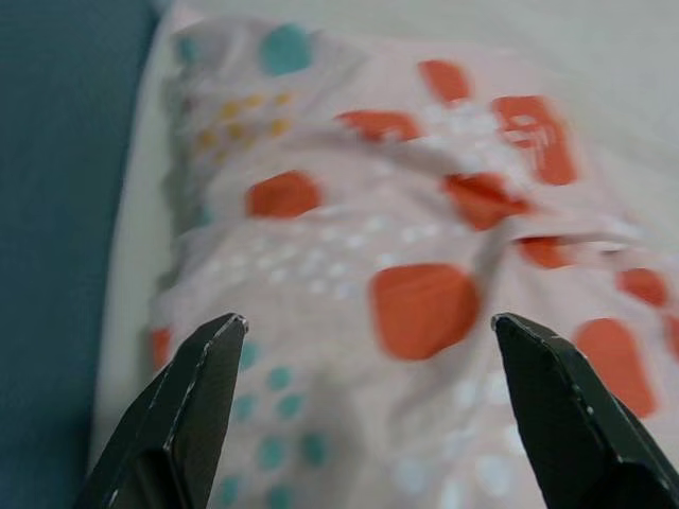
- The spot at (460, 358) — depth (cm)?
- about 21.5 centimeters
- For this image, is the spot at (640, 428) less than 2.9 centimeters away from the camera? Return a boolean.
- false
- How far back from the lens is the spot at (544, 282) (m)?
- about 0.249 meters
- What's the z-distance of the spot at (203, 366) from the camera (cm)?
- about 8.3 centimeters
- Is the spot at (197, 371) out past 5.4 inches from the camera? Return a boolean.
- false
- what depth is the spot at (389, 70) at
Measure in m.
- about 0.323 meters
